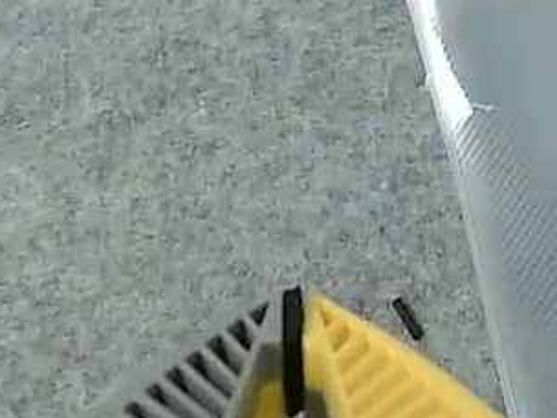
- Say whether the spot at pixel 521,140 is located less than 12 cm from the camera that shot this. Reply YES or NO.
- NO.
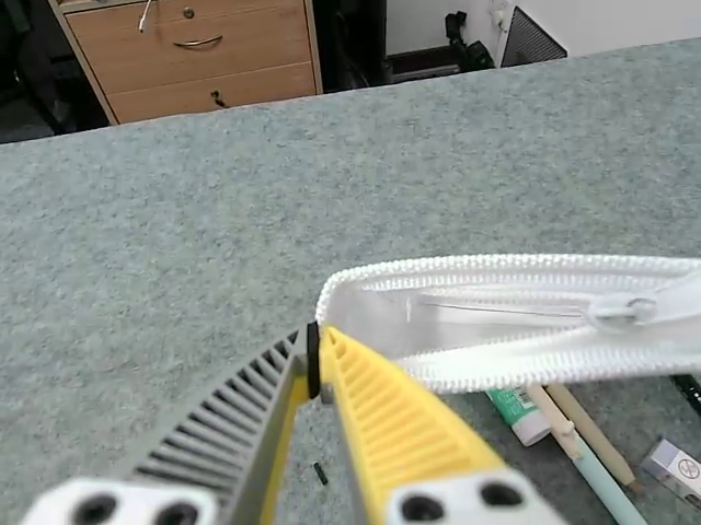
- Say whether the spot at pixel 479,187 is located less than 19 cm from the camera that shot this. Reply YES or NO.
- NO.
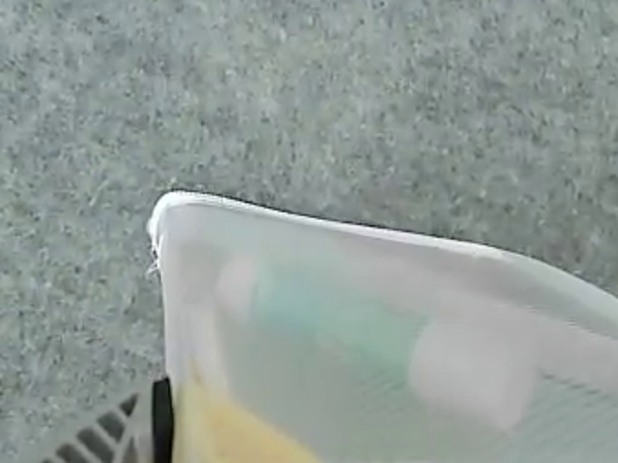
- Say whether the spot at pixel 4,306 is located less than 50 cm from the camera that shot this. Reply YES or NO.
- YES.
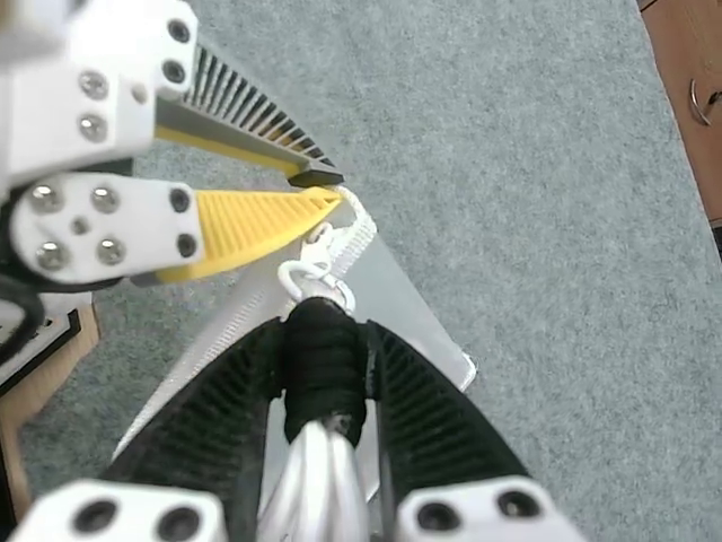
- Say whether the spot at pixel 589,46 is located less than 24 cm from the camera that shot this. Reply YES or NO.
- NO.
